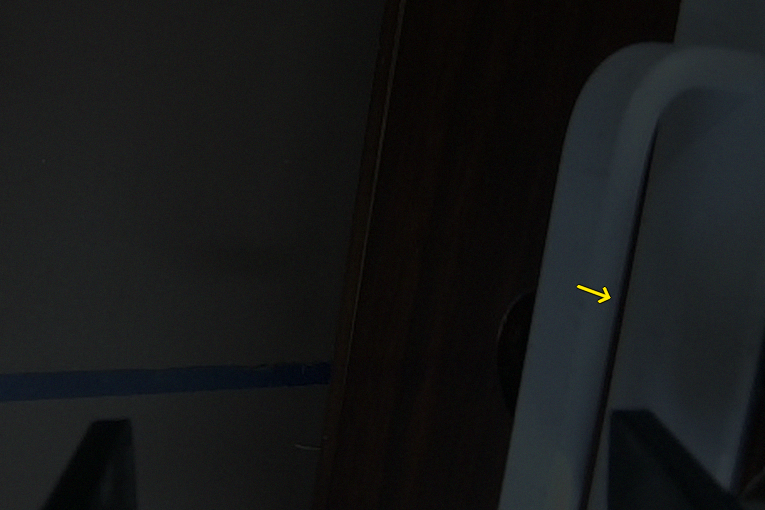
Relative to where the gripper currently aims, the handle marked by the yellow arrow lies four centimetres to the right and four centimetres up.
